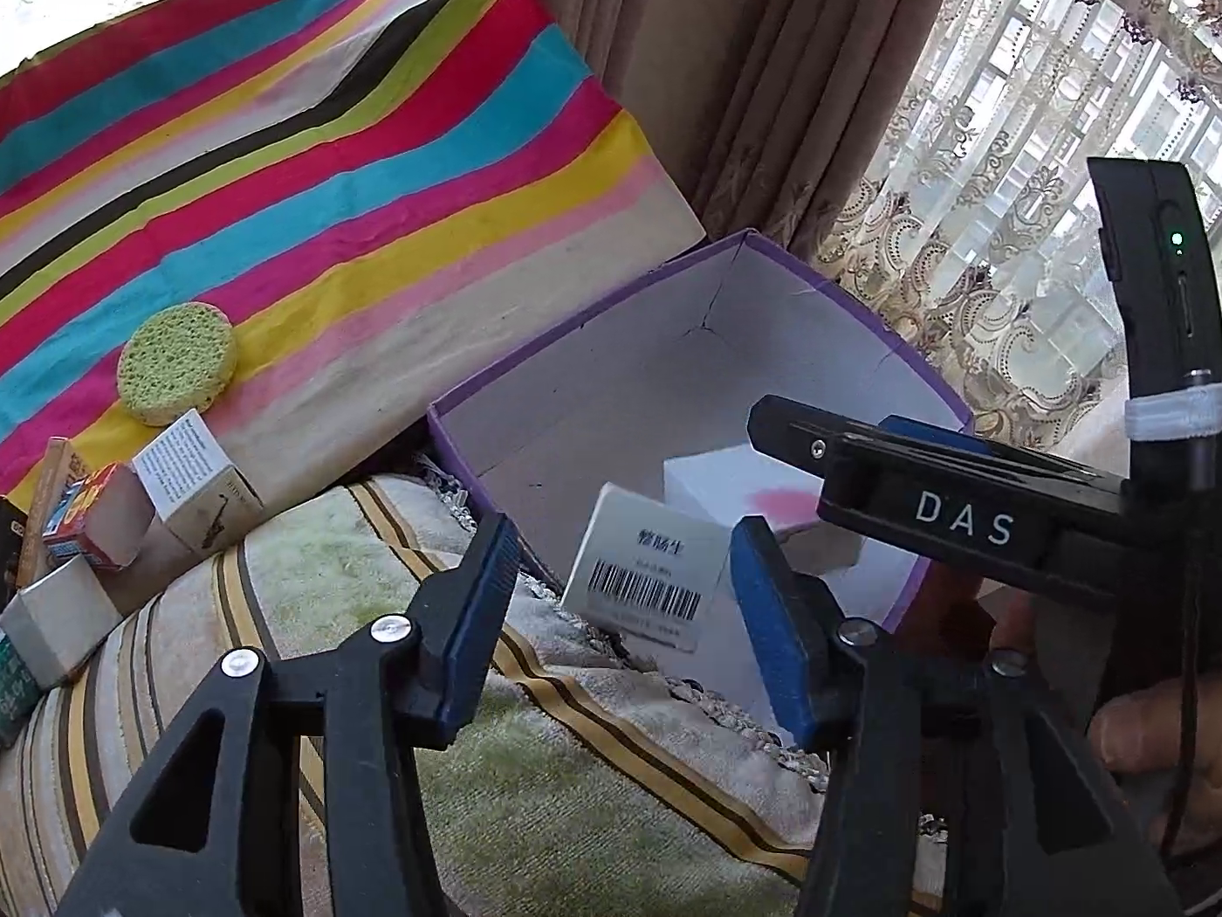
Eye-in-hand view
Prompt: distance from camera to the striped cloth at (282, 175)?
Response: around 33.9 cm

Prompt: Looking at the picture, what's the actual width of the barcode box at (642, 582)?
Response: around 3.2 cm

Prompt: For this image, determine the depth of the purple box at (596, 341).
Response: around 34.1 cm

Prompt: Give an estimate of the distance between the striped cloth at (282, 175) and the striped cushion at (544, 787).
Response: around 43.2 cm

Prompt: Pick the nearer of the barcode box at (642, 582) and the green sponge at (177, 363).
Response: the barcode box

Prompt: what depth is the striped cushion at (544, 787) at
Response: around 9.2 cm

